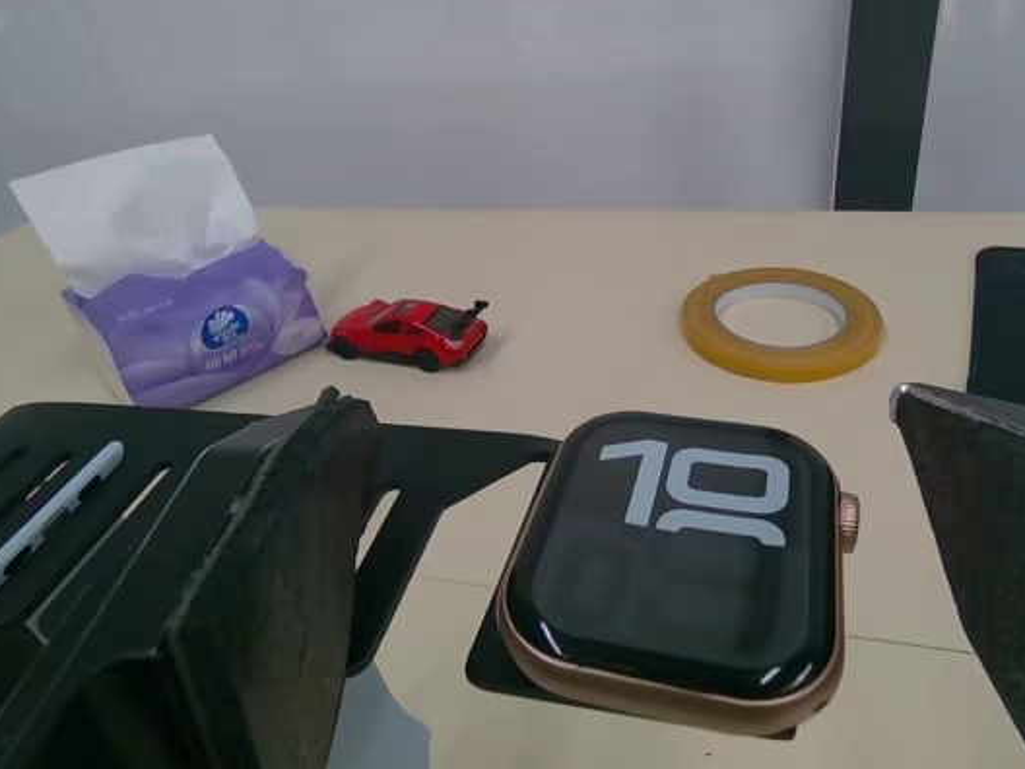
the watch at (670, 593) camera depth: 8.2 centimetres
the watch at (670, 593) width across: 3.6 centimetres
